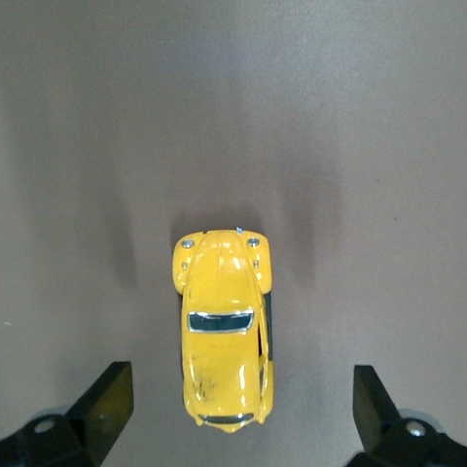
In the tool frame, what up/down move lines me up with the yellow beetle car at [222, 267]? 44 mm up
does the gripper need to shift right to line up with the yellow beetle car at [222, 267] nope
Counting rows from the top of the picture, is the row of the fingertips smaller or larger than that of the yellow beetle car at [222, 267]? larger
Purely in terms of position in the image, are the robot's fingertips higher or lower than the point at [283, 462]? higher
